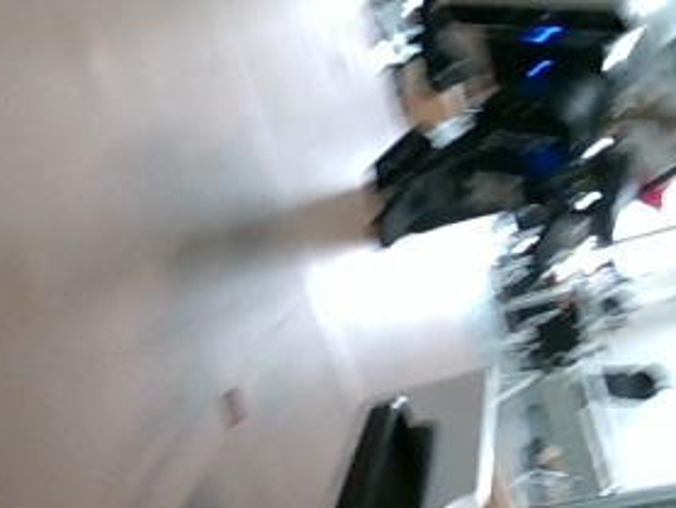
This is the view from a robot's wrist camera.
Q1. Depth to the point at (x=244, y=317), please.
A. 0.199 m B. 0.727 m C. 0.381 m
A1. B

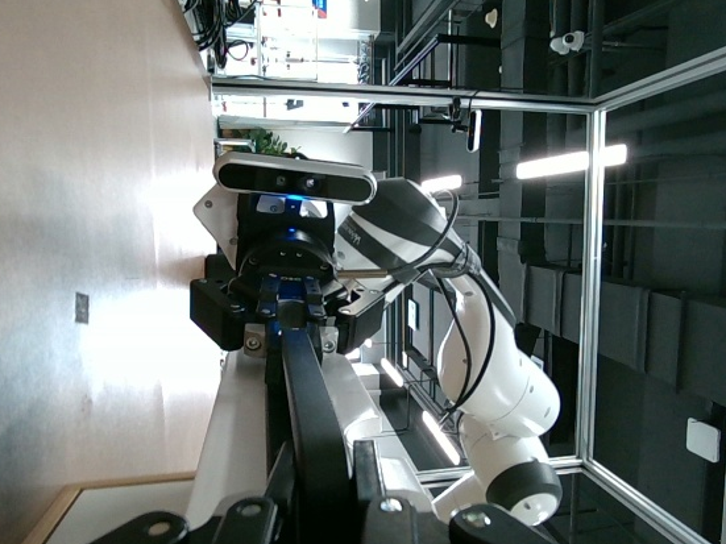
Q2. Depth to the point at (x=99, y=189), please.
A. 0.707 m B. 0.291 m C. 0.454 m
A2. C

